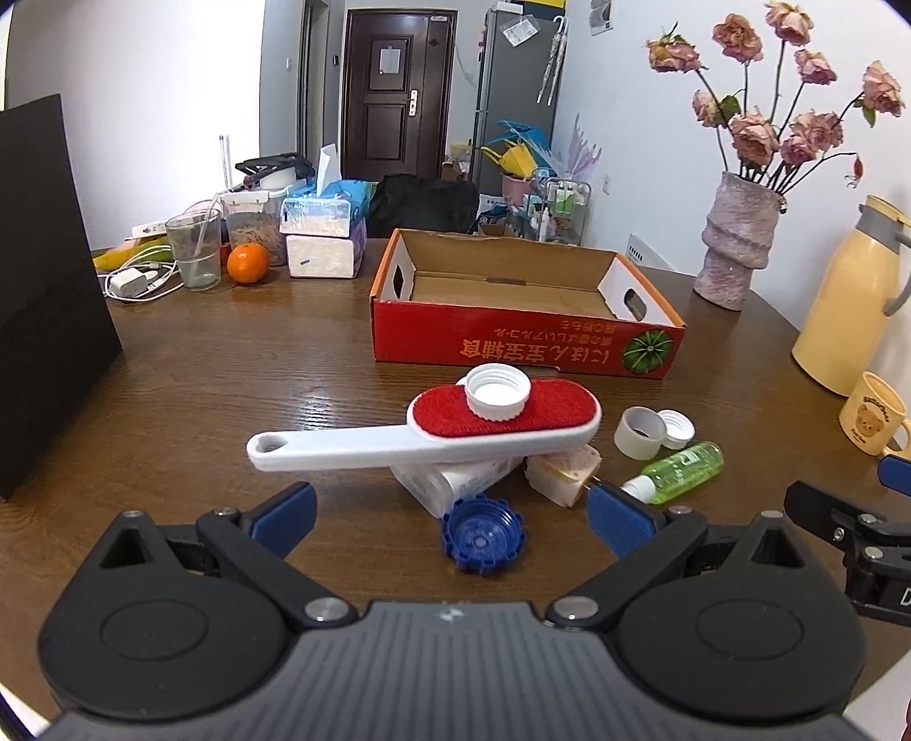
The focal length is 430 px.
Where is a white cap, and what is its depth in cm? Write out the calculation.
Position in the image: (499, 394)
Edges: (467, 403), (529, 379)
Span in pixels = sqrt((529 - 467)**2 + (403 - 379)**2) = 66 px
Actual span ~ 4.3 cm
Distance = focal length * actual span / span in pixels = 430 * 4.3 / 66 = 28.0 cm
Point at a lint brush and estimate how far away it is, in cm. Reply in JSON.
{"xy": [422, 436], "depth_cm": 26.0}
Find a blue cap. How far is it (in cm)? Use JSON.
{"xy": [483, 533], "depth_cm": 26.4}
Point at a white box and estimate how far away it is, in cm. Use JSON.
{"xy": [456, 482], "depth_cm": 26.7}
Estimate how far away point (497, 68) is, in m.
2.403
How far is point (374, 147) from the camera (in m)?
4.216
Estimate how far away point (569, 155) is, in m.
2.301
